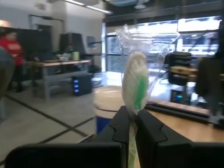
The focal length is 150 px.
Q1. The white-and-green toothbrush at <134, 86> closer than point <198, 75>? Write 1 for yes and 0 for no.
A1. 1

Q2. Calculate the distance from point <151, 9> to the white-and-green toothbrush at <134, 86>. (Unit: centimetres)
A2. 516.0 cm

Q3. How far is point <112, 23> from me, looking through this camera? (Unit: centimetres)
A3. 534.2 cm

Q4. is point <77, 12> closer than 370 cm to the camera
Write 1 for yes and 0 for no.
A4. 0

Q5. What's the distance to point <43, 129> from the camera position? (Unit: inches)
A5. 93.5 in

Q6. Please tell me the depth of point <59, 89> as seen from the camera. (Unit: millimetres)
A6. 4458 mm

